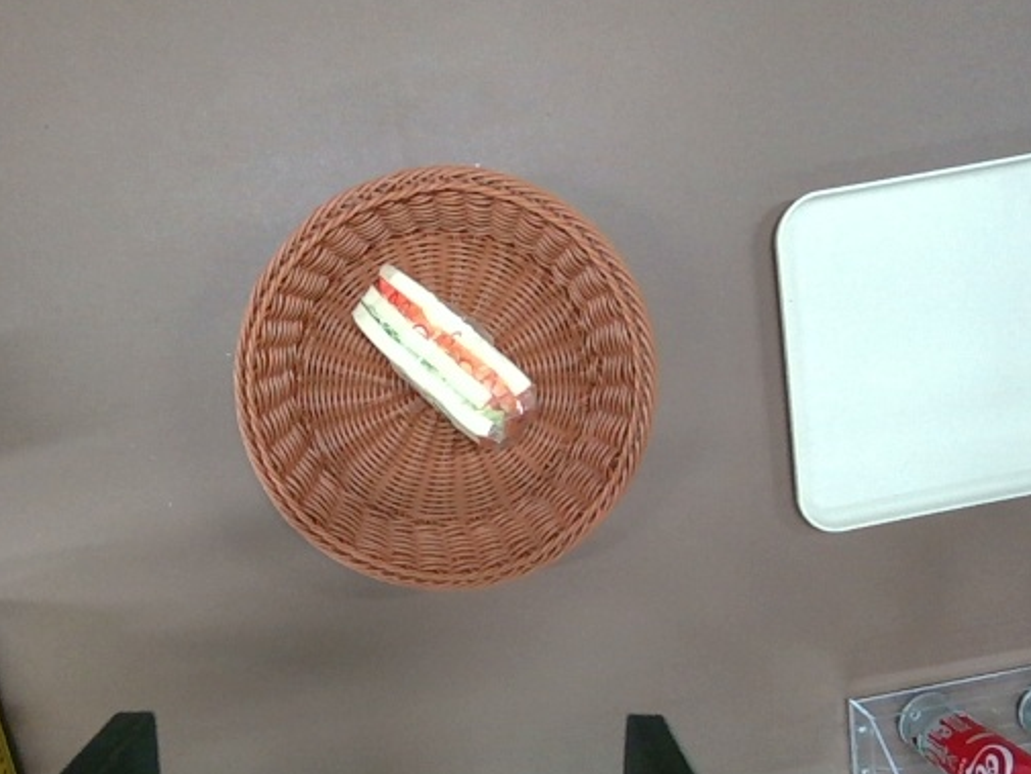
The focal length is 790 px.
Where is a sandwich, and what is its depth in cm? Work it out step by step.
Location: (442, 352)
Edge pixels: (412, 387), (468, 325)
Apparent size = sqrt((468 - 412)^2 + (387 - 325)^2) = 84 px
Real size: about 5.3 cm
Distance from the camera = focal length * real size / apparent size = 790 * 5.3 / 84 = 49.8 cm
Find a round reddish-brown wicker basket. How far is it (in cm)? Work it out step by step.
Location: (327, 442)
Edge pixels: (235, 376), (654, 376)
Apparent size = 654 - 235 = 419 px
Real size: about 28.9 cm
Distance from the camera = focal length * real size / apparent size = 790 * 28.9 / 419 = 54.5 cm
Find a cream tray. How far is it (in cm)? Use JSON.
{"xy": [962, 340], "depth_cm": 61.7}
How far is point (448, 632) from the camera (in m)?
0.646
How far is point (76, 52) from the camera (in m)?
0.542
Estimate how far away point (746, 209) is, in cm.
59.0
